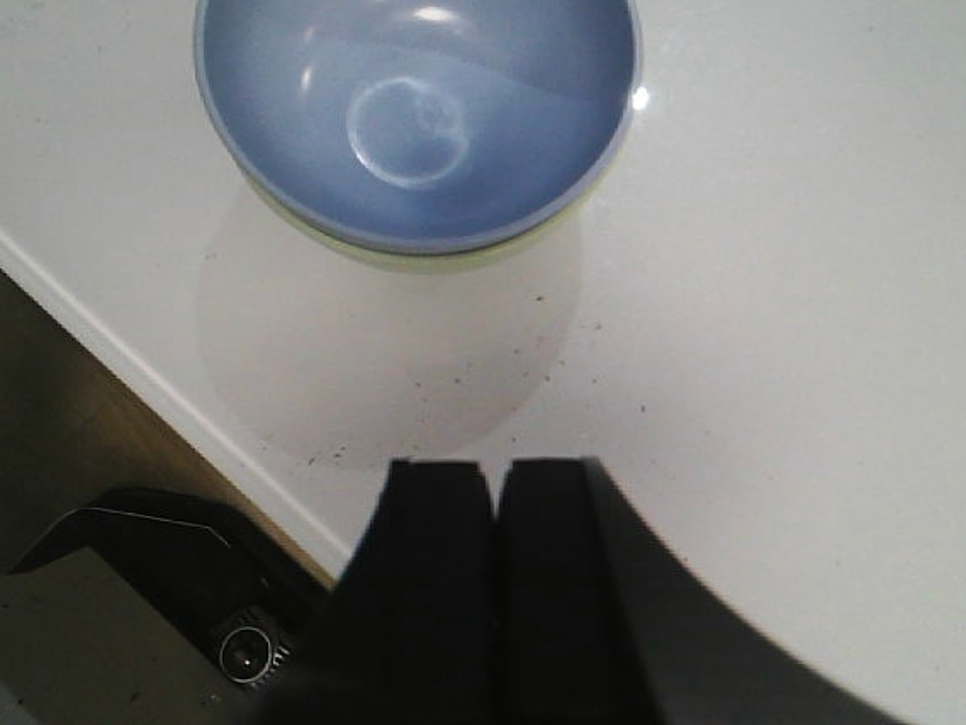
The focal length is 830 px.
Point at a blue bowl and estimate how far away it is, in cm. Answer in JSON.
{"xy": [415, 72], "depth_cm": 32.0}
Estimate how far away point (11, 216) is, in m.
0.315
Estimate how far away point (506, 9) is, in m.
0.307
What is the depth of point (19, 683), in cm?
61.9
